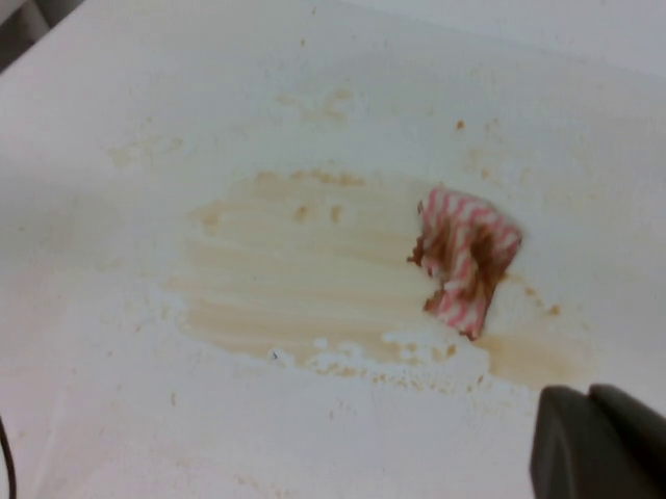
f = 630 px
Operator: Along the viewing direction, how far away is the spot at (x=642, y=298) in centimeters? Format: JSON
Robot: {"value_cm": 47.1}
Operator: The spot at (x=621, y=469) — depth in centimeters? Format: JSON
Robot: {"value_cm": 8.3}
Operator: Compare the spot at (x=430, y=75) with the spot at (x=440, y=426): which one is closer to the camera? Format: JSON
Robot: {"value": "spot at (x=440, y=426)"}
